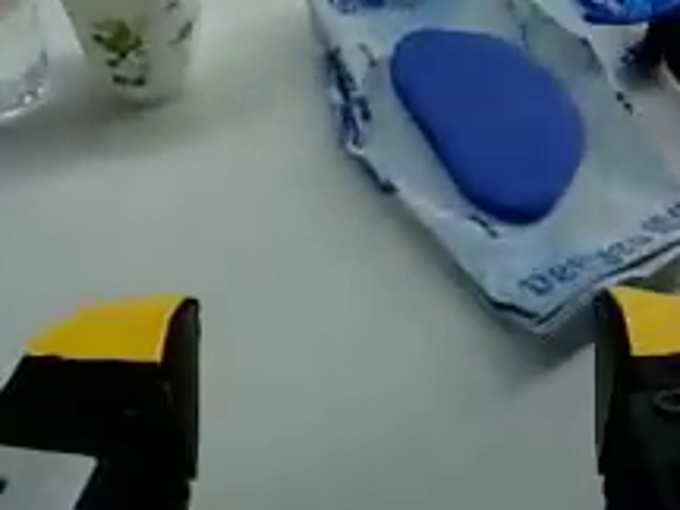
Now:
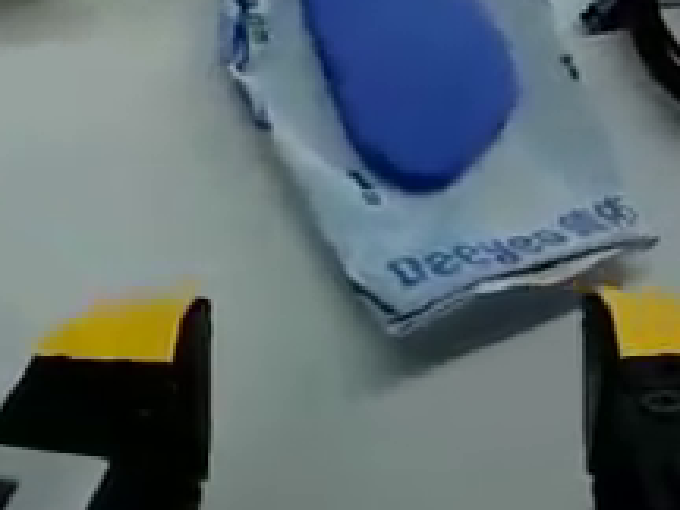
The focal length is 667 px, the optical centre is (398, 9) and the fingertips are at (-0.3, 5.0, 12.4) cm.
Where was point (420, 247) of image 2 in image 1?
[540, 264]
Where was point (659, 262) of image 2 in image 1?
out of view
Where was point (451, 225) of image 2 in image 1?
[560, 243]
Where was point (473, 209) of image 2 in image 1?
[573, 228]
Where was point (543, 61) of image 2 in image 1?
[601, 101]
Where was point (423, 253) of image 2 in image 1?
[544, 268]
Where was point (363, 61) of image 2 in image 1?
[457, 123]
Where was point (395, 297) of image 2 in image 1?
[534, 305]
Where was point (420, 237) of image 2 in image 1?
[538, 257]
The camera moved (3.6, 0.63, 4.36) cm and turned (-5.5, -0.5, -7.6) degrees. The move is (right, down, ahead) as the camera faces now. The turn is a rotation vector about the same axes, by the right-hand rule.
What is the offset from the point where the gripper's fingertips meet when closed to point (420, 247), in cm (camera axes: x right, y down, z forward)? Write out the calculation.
In image 1: (540, 264)
Lens distortion: too large to triangulate
Estimated depth: about 19.3 cm
Right of the camera: about 0.7 cm
Down from the camera: about 7.2 cm
Offset = (right, down, depth) - fingertips = (0.7, 7.2, 19.3) - (-0.3, 5.0, 12.4) = (1.0, 2.2, 6.9) cm
If I closed now, would that point be between the fingertips? no
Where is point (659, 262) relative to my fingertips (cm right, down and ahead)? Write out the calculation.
In image 1: out of view, so can't triangulate
Estimated depth: about 21.4 cm
Right of the camera: about 9.4 cm
Down from the camera: about 9.1 cm
Offset = (right, down, depth) - fingertips = (9.4, 9.1, 21.4) - (-0.3, 5.0, 12.4) = (9.7, 4.1, 9.0) cm
If I closed now, would that point be between the fingertips? no
